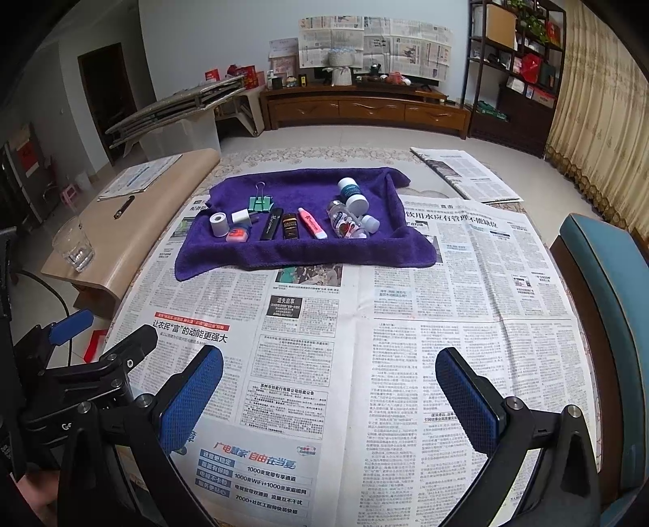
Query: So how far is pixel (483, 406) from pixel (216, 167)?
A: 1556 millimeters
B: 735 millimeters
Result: B: 735 millimeters
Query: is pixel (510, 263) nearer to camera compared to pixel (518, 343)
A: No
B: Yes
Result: A: No
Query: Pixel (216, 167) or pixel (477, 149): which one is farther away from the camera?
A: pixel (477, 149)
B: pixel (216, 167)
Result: A: pixel (477, 149)
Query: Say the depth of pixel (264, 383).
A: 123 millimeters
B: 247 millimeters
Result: B: 247 millimeters
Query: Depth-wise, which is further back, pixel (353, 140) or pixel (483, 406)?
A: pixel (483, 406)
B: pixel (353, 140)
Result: B: pixel (353, 140)
